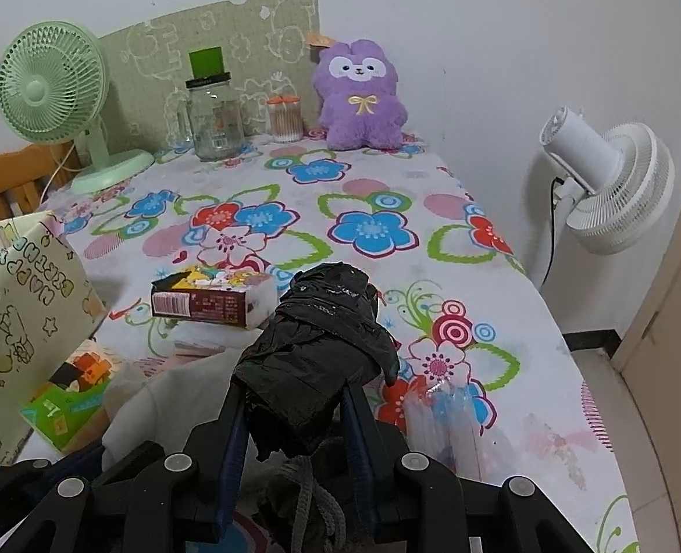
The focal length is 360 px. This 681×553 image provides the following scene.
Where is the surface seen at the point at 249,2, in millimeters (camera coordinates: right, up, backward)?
(-144, 506, -498)

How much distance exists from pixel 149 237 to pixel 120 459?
0.28 metres

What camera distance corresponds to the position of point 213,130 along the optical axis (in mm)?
507

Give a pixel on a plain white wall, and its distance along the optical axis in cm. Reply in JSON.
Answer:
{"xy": [472, 22], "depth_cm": 52.9}

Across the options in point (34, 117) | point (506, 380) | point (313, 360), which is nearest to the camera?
point (313, 360)

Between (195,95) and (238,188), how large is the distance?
0.20 metres

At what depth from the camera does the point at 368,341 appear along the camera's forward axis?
135 mm

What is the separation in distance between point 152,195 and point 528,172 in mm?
755

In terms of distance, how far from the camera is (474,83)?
0.60 meters

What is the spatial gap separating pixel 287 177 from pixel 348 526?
16.19 inches

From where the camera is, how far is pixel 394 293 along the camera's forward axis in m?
0.26

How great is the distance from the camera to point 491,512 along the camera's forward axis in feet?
0.21

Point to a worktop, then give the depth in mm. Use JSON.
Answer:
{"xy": [414, 185], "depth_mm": 418}

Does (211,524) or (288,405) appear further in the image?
(288,405)

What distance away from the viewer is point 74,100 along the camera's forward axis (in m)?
0.38

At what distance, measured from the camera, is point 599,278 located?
91.4 cm

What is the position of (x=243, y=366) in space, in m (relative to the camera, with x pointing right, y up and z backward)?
(-0.033, -0.030, -0.116)

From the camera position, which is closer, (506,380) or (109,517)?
(109,517)

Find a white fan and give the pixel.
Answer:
(606, 185)

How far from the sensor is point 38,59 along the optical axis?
1.021 feet

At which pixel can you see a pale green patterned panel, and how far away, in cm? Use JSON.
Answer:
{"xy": [234, 34], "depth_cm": 53.3}
